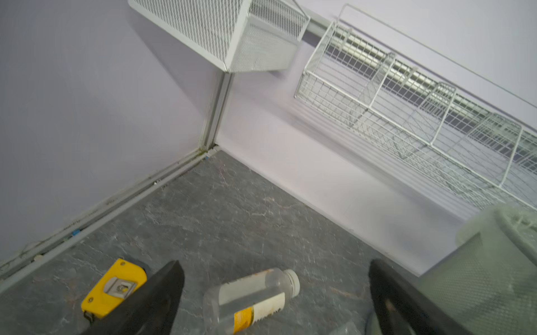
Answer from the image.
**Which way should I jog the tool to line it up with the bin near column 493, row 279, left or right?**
right

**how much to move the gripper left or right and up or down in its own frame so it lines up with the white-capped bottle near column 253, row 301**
left 25 millimetres, down 192 millimetres

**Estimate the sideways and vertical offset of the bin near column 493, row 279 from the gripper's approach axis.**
right 250 millimetres, down 114 millimetres

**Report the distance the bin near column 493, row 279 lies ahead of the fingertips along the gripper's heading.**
about 72 millimetres

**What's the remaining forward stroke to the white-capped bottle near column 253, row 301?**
about 93 millimetres

